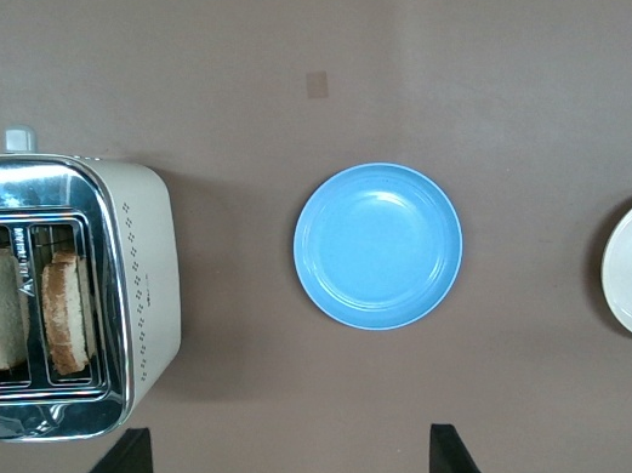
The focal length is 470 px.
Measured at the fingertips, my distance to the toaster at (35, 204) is 0.324 m.
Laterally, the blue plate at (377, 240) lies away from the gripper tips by 0.074 m to the right.
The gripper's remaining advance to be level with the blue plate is 0.408 m.
